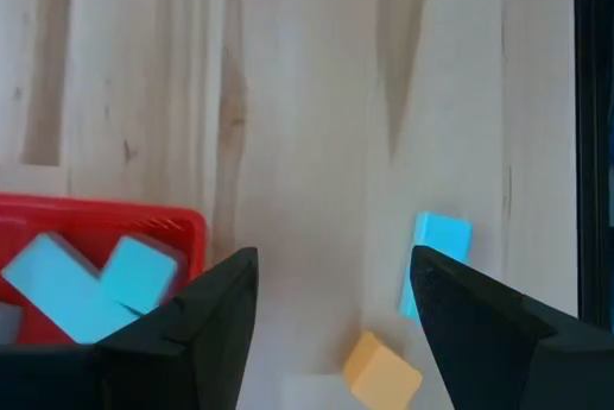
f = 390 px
Input: What depth does the camera see the small orange block at (centimetres)? Number only.
Output: 20
Input: how do i move the hand so it points straight at the small orange block, left/right and up/down
Use centimetres. Number only. Count left and up as positive.
Output: [-3, -10]
